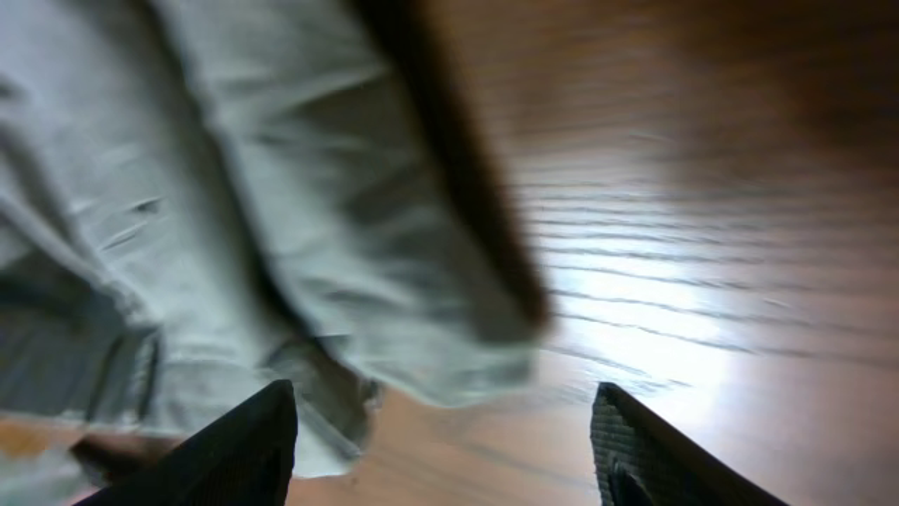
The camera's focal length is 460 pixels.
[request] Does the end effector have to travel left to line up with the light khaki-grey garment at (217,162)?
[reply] Yes.
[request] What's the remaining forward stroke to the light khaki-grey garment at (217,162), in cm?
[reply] 7.4
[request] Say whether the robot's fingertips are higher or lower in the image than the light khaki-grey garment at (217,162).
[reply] Lower.
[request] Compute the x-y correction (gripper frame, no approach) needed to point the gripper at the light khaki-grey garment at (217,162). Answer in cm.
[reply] left 7.5 and up 3.6
